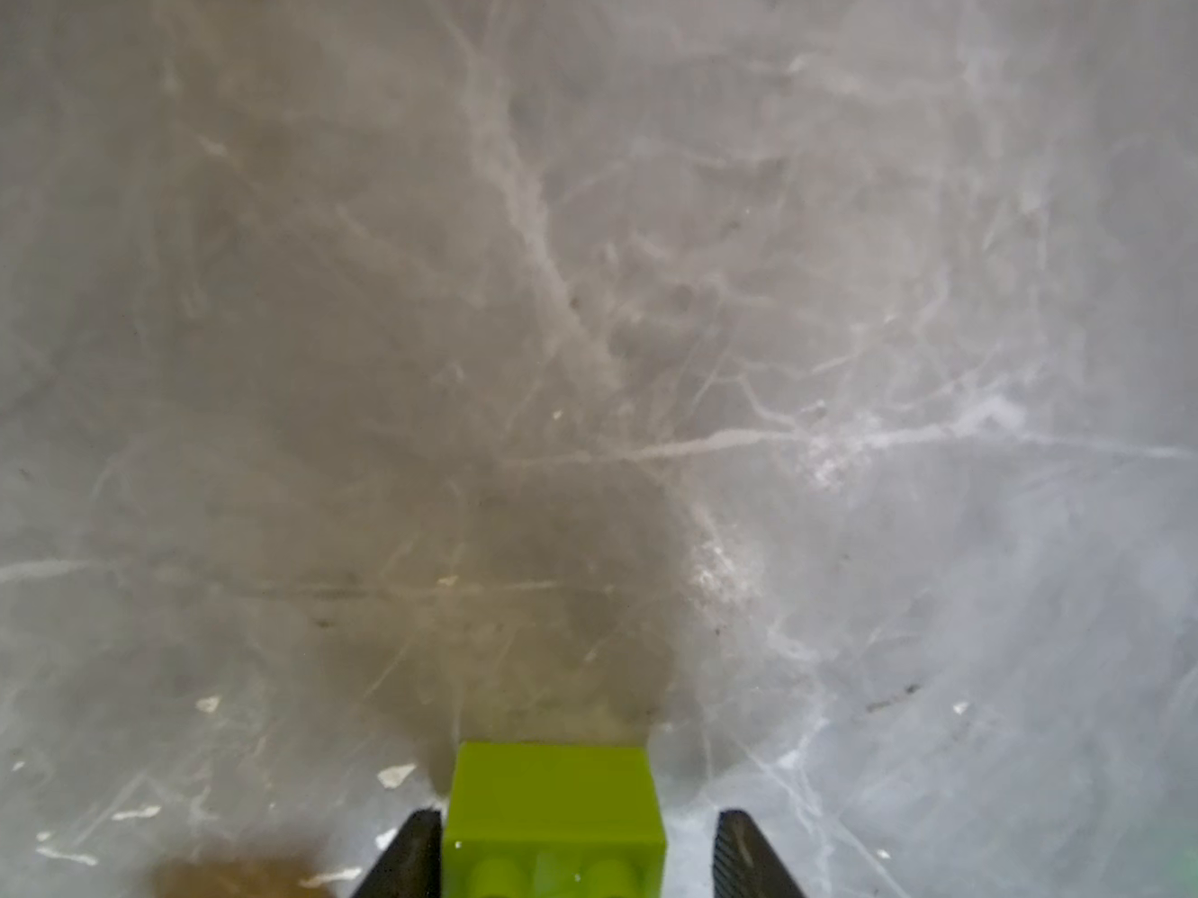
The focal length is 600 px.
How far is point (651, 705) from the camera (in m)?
0.106
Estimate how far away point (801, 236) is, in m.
0.088
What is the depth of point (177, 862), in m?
0.108
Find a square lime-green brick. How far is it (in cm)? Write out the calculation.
Pixel: (553, 838)
Opposite edges: (443, 887), (659, 894)
Apparent size = √((659 − 443)² + (894 − 887)²) = 216 px
True size ≈ 3.1 cm
Distance = focal length × true size ÷ apparent size = 600 × 3.1 ÷ 216 = 8.6 cm
